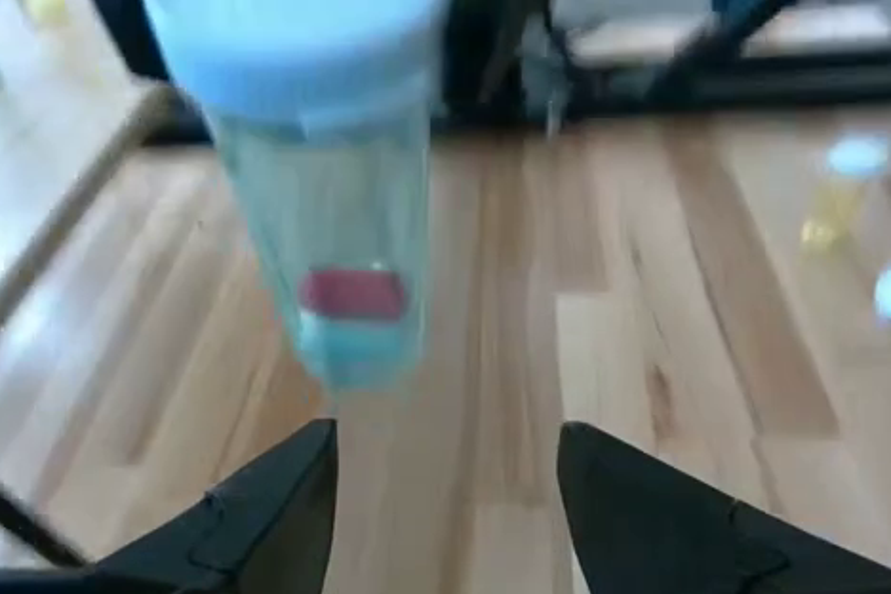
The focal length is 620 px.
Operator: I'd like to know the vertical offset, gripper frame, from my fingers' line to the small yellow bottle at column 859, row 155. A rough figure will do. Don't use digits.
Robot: four centimetres up
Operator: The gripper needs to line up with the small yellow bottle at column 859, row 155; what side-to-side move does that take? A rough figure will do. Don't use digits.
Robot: twenty-four centimetres to the right
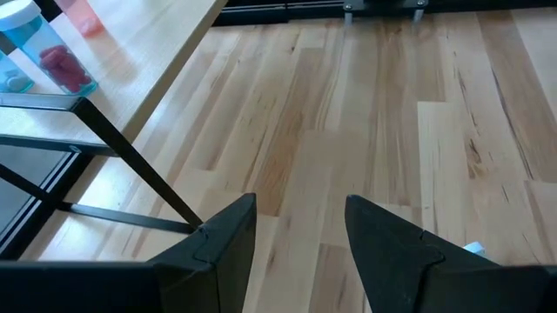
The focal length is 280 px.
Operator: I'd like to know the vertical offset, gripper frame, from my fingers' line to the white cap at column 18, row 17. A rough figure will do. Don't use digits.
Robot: eight centimetres up
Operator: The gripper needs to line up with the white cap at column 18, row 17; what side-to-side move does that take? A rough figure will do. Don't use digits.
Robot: seventeen centimetres to the left
